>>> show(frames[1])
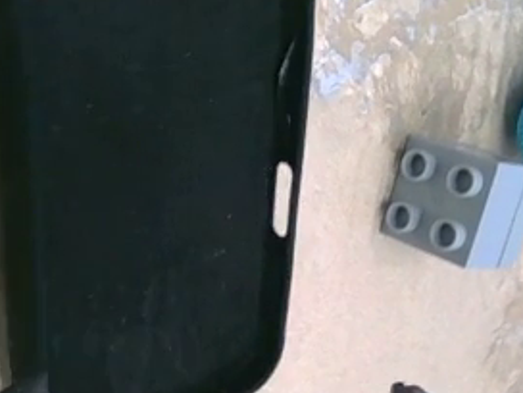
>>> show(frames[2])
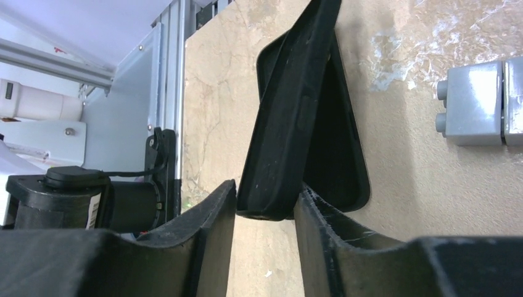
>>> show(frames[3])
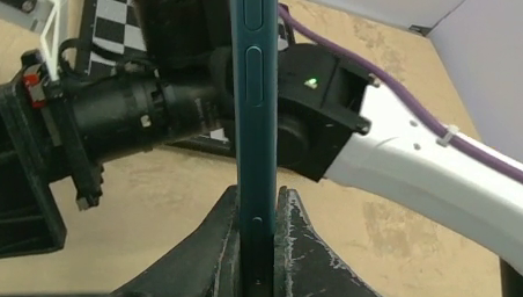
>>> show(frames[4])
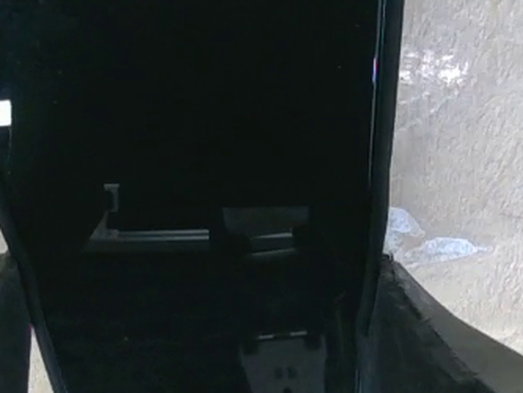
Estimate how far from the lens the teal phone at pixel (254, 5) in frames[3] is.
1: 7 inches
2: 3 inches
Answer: 2: 3 inches
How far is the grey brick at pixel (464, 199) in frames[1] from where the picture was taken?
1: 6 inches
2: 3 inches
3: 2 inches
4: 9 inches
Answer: 4: 9 inches
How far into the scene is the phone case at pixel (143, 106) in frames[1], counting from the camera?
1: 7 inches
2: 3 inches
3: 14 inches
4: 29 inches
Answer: 1: 7 inches
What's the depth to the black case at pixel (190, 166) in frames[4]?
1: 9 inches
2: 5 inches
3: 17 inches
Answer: 2: 5 inches
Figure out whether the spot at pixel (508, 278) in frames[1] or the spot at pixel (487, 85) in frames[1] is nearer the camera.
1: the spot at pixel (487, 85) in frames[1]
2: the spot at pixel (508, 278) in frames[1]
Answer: 1: the spot at pixel (487, 85) in frames[1]
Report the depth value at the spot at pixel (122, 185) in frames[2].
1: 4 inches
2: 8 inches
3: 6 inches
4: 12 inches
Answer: 4: 12 inches
